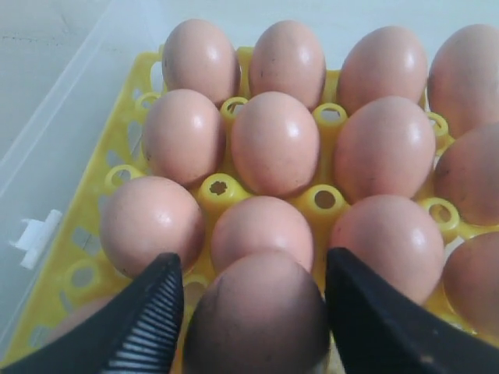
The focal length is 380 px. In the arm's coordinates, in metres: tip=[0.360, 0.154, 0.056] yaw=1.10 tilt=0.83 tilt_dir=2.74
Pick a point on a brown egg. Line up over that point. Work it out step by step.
Brown egg: pixel (257, 319)
Going straight down, the gripper lands at: (253, 280)
Error right in the image ≈ 0.001 m
Error up in the image ≈ -0.014 m
Image right, in the arm's axes = (cos(yaw), sin(yaw)) = (cos(1.10), sin(1.10)) = (0.454, 0.891)
Image up, in the arm's axes = (-sin(yaw), cos(yaw)) = (-0.891, 0.454)
Move = error right × image right + error up × image up = 0.001 × (0.454, 0.891) + (-0.014) × (-0.891, 0.454) = (0.013, -0.005) m
Target = tip + move = (0.360, 0.154) + (0.013, -0.005) = (0.373, 0.149) m
Length of the move = √(0.013² + (-0.005)²) = 0.014 m
Lined up before moving (within 0.02 m)? 0.014 < 0.02, so yes
